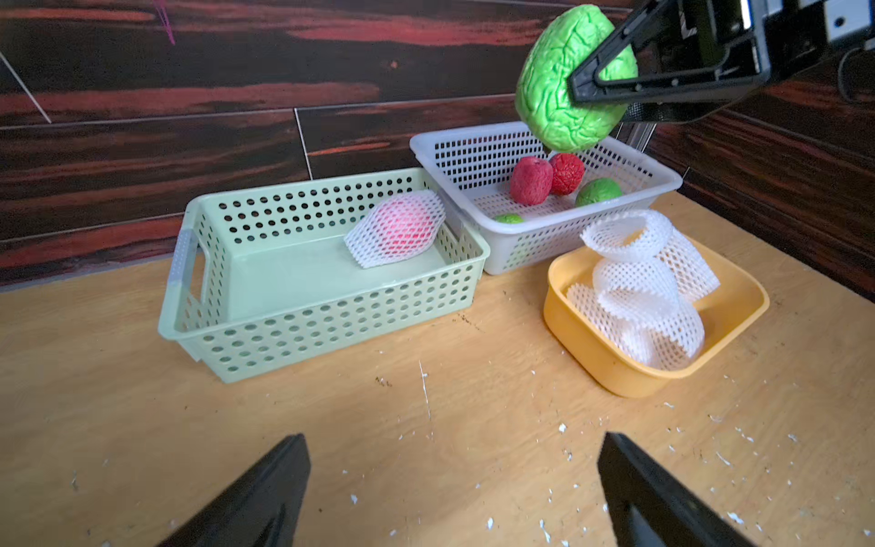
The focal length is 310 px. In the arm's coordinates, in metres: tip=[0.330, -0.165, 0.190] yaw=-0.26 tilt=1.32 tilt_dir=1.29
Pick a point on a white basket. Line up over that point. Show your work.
White basket: at (521, 251)
Where the gripper would land: below the image
Gap right in the image ≈ 0.104 m
Gap up in the image ≈ 0.275 m
Image right, in the arm's axes = (cos(yaw), sin(yaw)) = (cos(-0.26), sin(-0.26)) = (0.966, -0.257)
Image up, in the arm's axes = (-sin(yaw), cos(yaw)) = (0.257, 0.966)
Move = gap right · image right + gap up · image up = 0.104 · (0.966, -0.257) + 0.275 · (0.257, 0.966) = (0.171, 0.239) m
Target = tip + move = (0.330, -0.165) + (0.171, 0.239) = (0.501, 0.074) m
Distance to move = √(0.171² + 0.239²) = 0.294 m
Lined up before the move (within 0.02 m)? 0.294 ≥ 0.02, so no
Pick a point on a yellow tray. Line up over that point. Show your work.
Yellow tray: at (611, 365)
Where the gripper would land: below the image
Gap right in the image ≈ 0.167 m
Gap up in the image ≈ 0.130 m
Image right, in the arm's axes = (cos(yaw), sin(yaw)) = (cos(-0.26), sin(-0.26)) = (0.966, -0.257)
Image up, in the arm's axes = (-sin(yaw), cos(yaw)) = (0.257, 0.966)
Move = gap right · image right + gap up · image up = 0.167 · (0.966, -0.257) + 0.130 · (0.257, 0.966) = (0.195, 0.083) m
Target = tip + move = (0.330, -0.165) + (0.195, 0.083) = (0.525, -0.082) m
Distance to move = √(0.195² + 0.083²) = 0.212 m
Lined up before the move (within 0.02 m)? 0.212 ≥ 0.02, so no
